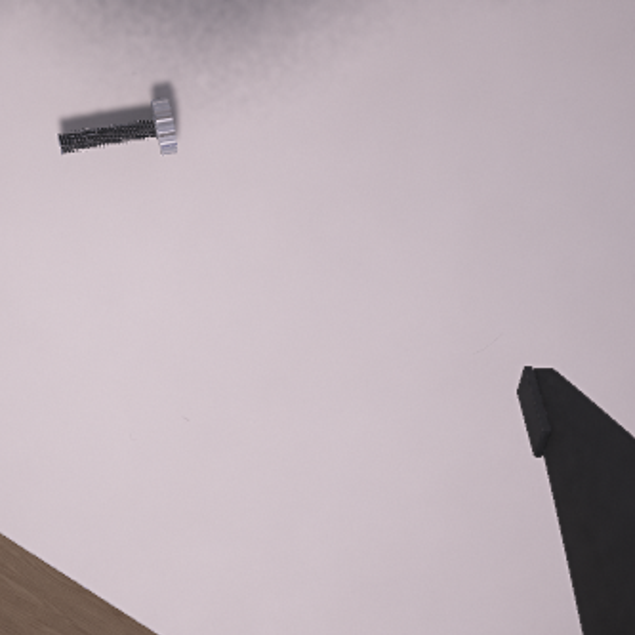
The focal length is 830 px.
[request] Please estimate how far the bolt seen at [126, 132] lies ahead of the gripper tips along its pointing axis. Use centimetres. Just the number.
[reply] 15.5
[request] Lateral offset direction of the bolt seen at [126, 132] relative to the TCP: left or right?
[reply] left
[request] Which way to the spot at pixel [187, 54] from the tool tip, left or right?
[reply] left
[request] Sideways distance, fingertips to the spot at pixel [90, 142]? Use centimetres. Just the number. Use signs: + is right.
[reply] -5.7
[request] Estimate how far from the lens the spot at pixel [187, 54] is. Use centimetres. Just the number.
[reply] 29.0
